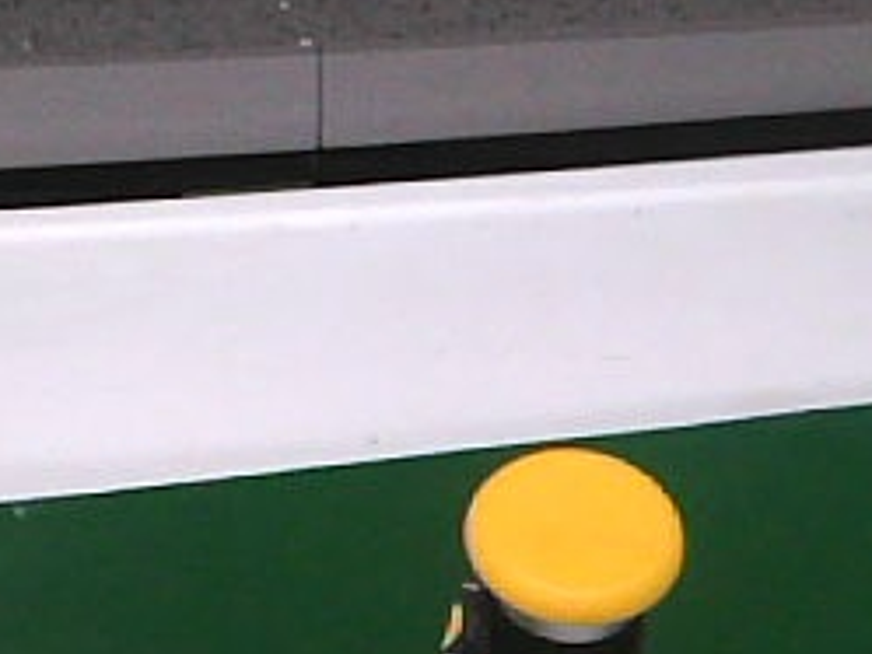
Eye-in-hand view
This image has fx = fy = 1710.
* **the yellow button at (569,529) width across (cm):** 4
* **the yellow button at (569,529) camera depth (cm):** 30
